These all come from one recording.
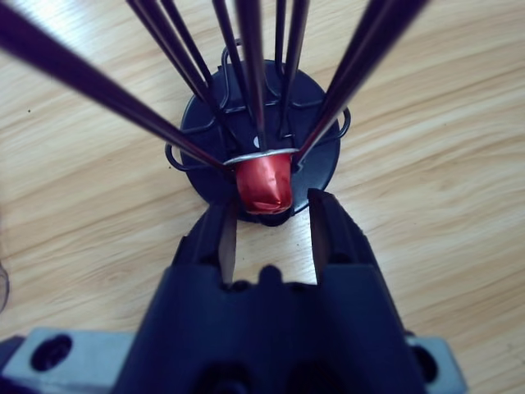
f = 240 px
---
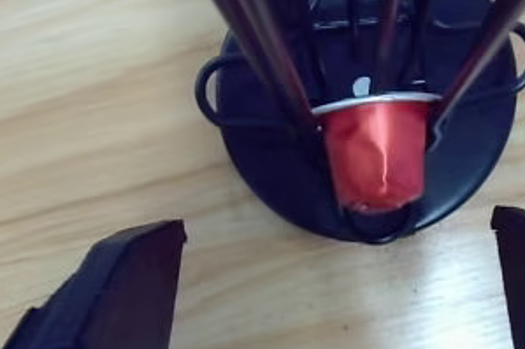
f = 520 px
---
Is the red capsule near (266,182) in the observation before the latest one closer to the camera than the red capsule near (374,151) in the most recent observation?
Yes
